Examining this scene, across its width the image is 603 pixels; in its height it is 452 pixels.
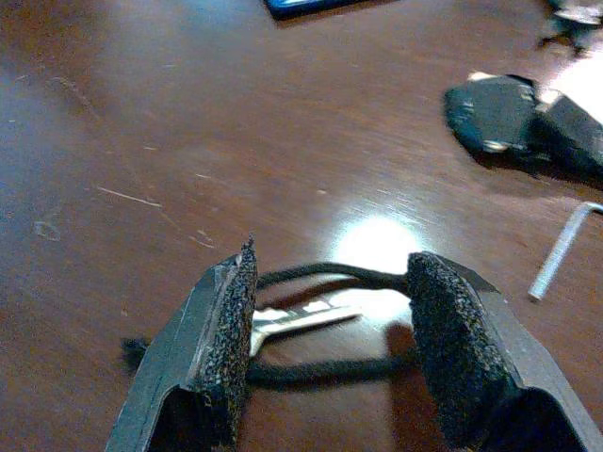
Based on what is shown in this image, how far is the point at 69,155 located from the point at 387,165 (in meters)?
0.150

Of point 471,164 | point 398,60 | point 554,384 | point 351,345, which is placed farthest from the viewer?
point 398,60

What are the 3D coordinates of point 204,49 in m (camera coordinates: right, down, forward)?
(-0.058, -0.103, 0.227)

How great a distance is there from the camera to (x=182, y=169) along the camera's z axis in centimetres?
17.2

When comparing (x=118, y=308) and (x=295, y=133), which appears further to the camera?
(x=295, y=133)

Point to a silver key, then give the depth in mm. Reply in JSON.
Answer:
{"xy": [297, 323], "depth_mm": 127}

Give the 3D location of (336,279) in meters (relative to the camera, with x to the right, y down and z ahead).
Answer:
(0.013, 0.021, 0.137)

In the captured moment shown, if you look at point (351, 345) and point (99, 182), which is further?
point (99, 182)

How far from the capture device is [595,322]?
12.5cm

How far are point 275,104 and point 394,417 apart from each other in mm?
147

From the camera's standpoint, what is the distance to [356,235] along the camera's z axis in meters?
0.147

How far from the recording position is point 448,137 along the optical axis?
17.5 centimetres

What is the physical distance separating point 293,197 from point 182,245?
4.9cm

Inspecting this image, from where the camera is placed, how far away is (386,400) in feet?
0.374

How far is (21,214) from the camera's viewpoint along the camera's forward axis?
0.163 m

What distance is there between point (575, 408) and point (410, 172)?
0.114m

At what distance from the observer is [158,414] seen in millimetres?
62

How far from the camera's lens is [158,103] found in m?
0.198
